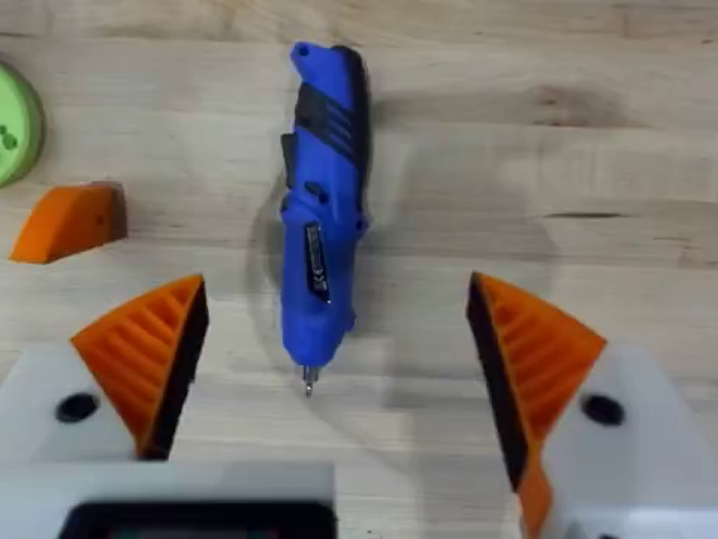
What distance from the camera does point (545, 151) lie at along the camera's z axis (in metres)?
0.372

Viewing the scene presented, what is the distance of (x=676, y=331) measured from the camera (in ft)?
1.305

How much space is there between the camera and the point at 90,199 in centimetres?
32.7

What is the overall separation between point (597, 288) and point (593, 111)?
0.392 feet

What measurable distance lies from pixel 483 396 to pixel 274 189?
0.210 m

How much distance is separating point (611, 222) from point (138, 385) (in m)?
0.340

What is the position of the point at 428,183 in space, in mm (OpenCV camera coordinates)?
(47, -58, 373)

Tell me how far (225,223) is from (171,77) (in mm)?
103

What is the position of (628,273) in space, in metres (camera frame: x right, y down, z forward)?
(0.185, 0.002, 0.389)

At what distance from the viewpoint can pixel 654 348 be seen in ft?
1.310

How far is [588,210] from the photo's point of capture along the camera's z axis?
38.0 cm

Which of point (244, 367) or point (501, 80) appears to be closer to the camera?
point (501, 80)

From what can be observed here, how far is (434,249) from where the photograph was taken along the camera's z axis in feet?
1.251

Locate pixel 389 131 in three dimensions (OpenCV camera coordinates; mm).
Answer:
(20, -93, 366)

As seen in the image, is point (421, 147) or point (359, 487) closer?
point (421, 147)

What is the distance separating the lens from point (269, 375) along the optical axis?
394mm

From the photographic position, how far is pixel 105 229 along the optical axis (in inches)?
13.86

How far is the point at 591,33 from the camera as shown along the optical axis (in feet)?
1.179

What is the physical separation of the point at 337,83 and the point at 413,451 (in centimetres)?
26.5

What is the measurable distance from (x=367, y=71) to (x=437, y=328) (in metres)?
0.182

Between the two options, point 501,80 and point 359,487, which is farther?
point 359,487
